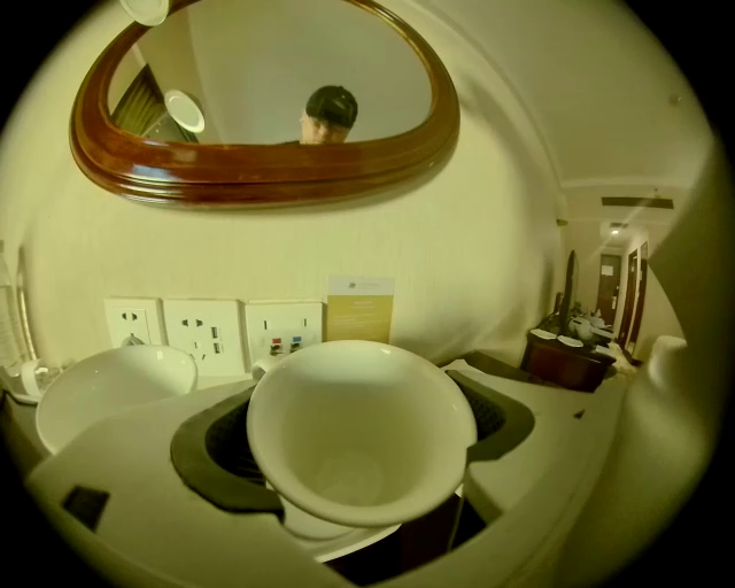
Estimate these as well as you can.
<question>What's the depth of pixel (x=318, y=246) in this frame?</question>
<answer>~0.199 metres</answer>
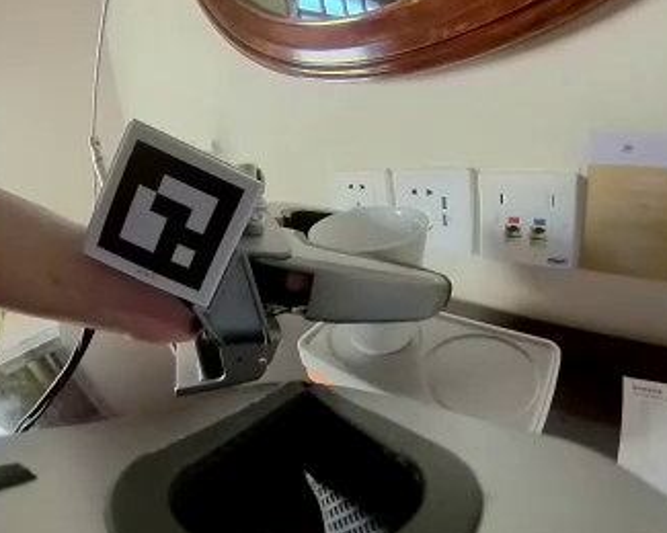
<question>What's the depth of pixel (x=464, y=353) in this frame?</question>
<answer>~0.218 metres</answer>
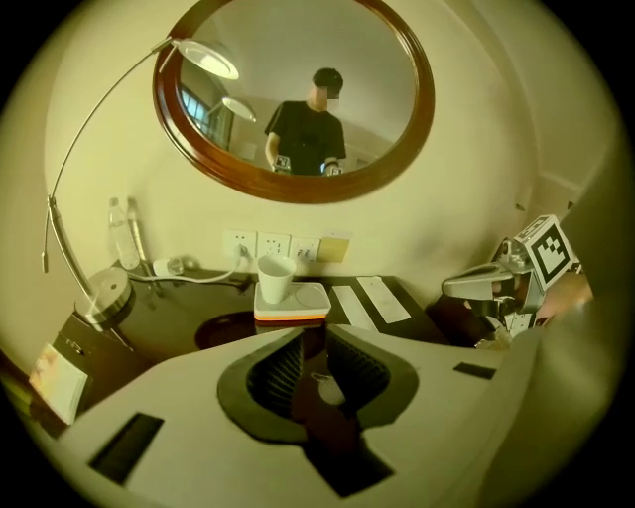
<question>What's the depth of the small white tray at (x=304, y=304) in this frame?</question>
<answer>~0.353 metres</answer>
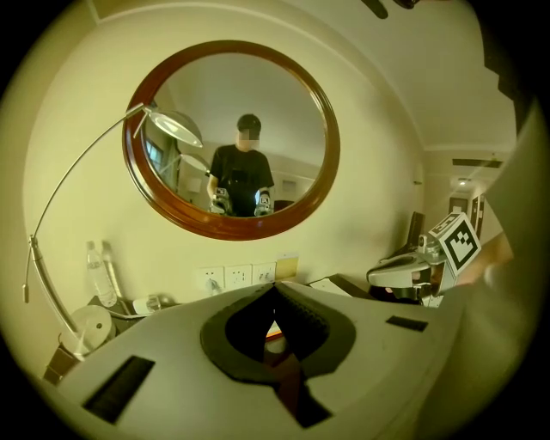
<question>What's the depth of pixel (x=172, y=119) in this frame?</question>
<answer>~0.140 metres</answer>
